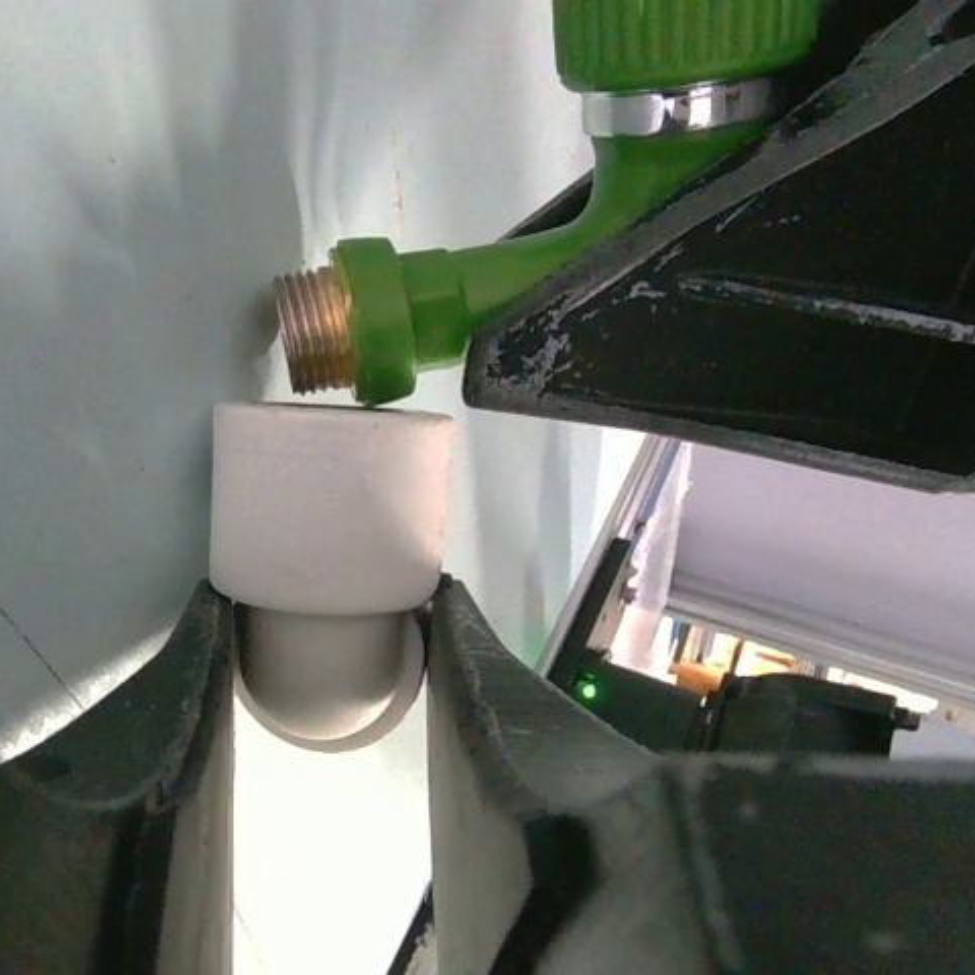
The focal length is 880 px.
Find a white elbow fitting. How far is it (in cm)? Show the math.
Pixel: (328, 472)
Opposite edges: (210, 572), (435, 584)
Size in pixels = √((435 − 210)² + (584 − 572)²) = 225 px
Real size ≈ 3.4 cm
Depth = focal length × real size / size in pixels = 880 × 3.4 / 225 = 13.3 cm
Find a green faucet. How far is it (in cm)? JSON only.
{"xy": [669, 61], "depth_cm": 12.0}
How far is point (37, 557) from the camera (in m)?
0.11
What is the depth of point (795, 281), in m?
0.13
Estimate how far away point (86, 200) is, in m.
0.11
